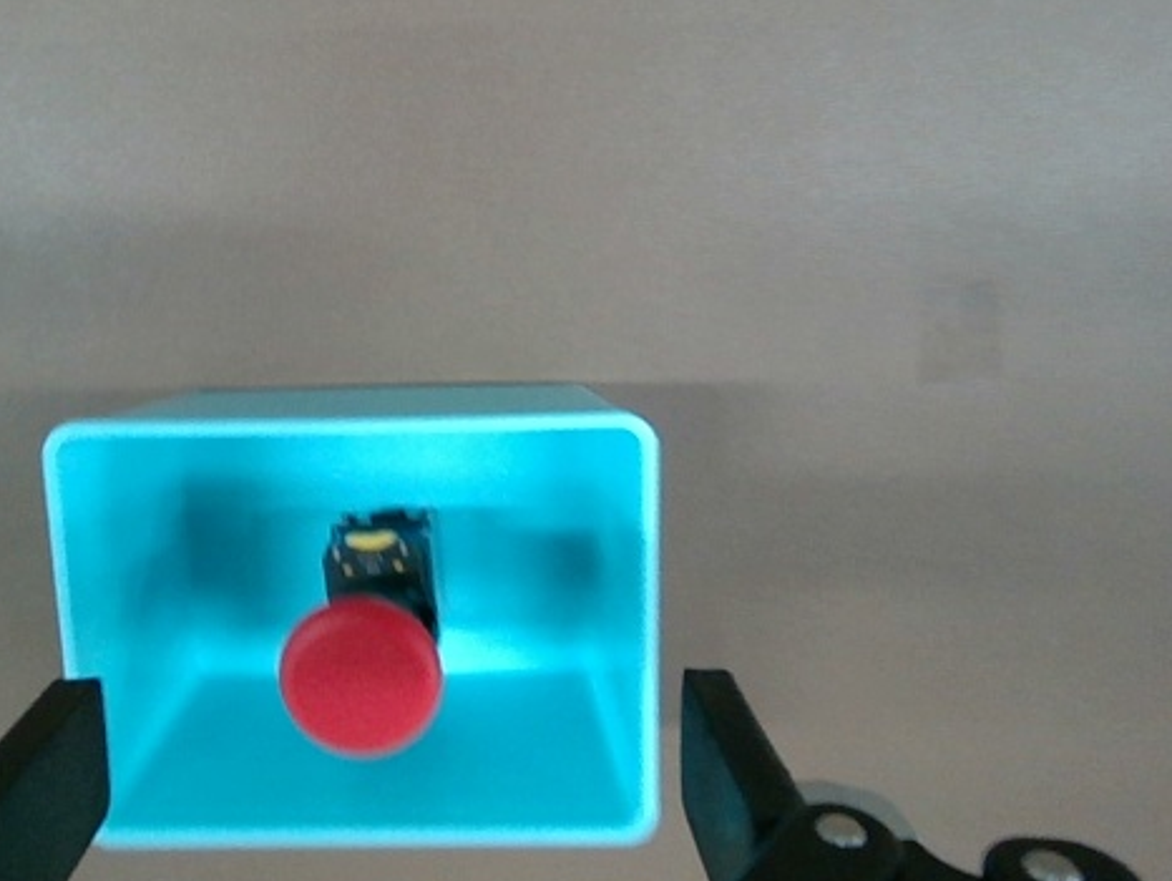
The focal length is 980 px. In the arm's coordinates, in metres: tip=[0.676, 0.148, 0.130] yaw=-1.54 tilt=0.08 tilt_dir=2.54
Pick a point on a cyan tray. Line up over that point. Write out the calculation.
Cyan tray: pixel (617, 620)
Where the gripper would land: (447, 466)
Offset right in the image ≈ 0.048 m
Offset up in the image ≈ -0.032 m
Image right, in the arm's axes = (cos(yaw), sin(yaw)) = (cos(-1.54), sin(-1.54)) = (0.031, -1.000)
Image up, in the arm's axes = (-sin(yaw), cos(yaw)) = (1.000, 0.031)
Move = offset right × image right + offset up × image up = 0.048 × (0.031, -1.000) + (-0.032) × (1.000, 0.031) = (-0.031, -0.049) m
Target = tip + move = (0.676, 0.148) + (-0.031, -0.049) = (0.645, 0.099) m
Distance to move = √((-0.031)² + (-0.049)²) = 0.058 m
Lined up before the move (within 0.02 m)? 0.058 ≥ 0.02, so no
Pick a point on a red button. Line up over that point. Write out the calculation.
Red button: pixel (360, 670)
Where the gripper would land: (447, 466)
Offset right in the image ≈ -0.016 m
Offset up in the image ≈ -0.025 m
Image right, in the arm's axes = (cos(yaw), sin(yaw)) = (cos(-1.54), sin(-1.54)) = (0.031, -1.000)
Image up, in the arm's axes = (-sin(yaw), cos(yaw)) = (1.000, 0.031)
Move = offset right × image right + offset up × image up = -0.016 × (0.031, -1.000) + (-0.025) × (1.000, 0.031) = (-0.025, 0.015) m
Target = tip + move = (0.676, 0.148) + (-0.025, 0.015) = (0.651, 0.163) m
Distance to move = √((-0.025)² + 0.015²) = 0.029 m
Lined up before the move (within 0.02 m)? 0.029 ≥ 0.02, so no
